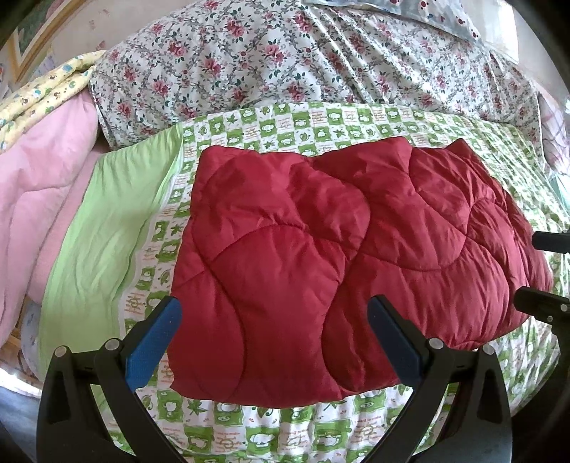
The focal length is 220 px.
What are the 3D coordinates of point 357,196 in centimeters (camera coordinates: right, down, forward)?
(8.5, -3.8, 21.3)

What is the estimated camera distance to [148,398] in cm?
18.3

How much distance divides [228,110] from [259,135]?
112 mm

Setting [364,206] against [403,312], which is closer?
[403,312]

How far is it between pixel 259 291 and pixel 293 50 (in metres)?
0.476

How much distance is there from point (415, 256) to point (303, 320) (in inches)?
4.15

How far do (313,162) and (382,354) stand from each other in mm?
235

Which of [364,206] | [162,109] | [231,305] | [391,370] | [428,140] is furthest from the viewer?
[162,109]

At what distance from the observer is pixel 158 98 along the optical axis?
412 millimetres

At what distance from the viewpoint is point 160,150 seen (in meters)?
0.482

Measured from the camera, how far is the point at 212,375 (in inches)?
5.68

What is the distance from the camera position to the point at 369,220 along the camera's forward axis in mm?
191

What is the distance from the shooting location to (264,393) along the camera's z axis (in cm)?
13.7

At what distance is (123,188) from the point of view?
46.7 centimetres

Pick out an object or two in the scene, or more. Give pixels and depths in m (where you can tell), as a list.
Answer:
- green checked sheet (320, 438)
- red quilted garment (342, 256): 0.177 m

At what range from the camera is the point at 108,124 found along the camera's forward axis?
43.5 centimetres

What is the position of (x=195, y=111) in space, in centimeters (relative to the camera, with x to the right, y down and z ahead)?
(-19.9, -30.5, 46.7)

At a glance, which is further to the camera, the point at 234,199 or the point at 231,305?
the point at 234,199
